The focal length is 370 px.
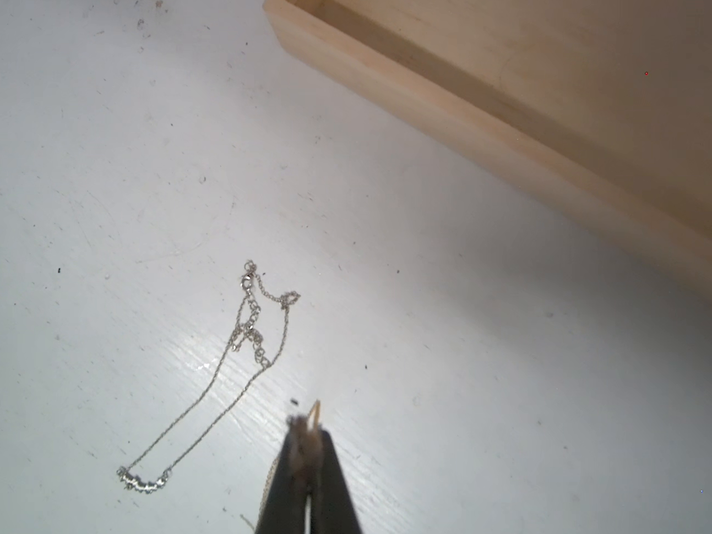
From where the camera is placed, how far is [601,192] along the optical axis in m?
0.151

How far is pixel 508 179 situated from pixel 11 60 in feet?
0.949

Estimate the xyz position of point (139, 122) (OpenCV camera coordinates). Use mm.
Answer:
(-123, -76, 189)

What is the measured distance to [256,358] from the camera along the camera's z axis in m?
0.193

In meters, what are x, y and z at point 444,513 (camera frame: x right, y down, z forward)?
(0.040, 0.110, 0.195)

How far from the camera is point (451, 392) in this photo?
192mm

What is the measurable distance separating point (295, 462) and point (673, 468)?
188 mm

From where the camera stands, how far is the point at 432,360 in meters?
0.191

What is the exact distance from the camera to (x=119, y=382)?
0.197 m

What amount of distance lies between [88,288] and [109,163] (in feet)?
0.224

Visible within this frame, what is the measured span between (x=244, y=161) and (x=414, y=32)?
4.06 inches

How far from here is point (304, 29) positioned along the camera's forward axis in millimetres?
149

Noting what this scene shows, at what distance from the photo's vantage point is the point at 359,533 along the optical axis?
69 millimetres

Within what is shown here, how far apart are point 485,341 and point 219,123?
17.0cm

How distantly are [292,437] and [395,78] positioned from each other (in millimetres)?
163

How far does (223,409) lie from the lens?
19.6 centimetres

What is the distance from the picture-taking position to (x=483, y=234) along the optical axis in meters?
0.188

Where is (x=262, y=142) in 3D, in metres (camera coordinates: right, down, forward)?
(-0.050, -0.062, 0.188)
